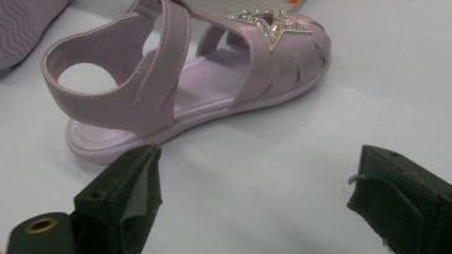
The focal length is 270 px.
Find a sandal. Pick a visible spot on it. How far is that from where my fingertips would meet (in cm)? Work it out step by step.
Where the fingertips would meet: pixel (253, 156), depth: about 11.2 cm
Sandal: pixel (118, 115), depth: about 13.3 cm
Ahead = object depth - fingertip depth = 13.3 - 11.2 = 2.1 cm
Right of the fingertips: about -6.5 cm
Down from the fingertips: about -1.9 cm
Straight-line distance = sqrt(ahead^2 + right^2 + down^2) = sqrt(2.1^2 + (-6.5)^2 + (-1.9)^2) = 7.1 cm
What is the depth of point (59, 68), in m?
0.136
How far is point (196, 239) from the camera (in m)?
0.130
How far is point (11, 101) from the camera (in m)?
0.203
